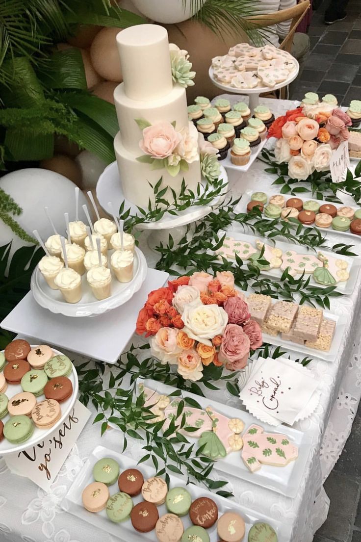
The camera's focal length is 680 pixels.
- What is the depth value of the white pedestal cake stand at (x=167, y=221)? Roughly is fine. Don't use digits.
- one hundred sixty-eight centimetres
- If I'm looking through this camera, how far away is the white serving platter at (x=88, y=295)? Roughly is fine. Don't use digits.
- one hundred fifty-one centimetres
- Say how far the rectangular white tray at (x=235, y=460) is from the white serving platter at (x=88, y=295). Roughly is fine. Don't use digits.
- forty-eight centimetres
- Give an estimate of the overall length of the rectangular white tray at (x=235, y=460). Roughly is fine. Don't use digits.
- thirty-eight centimetres
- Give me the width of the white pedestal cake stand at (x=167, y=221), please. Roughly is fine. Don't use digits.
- twenty-eight centimetres
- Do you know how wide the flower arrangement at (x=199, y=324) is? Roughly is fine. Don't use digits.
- twenty-six centimetres
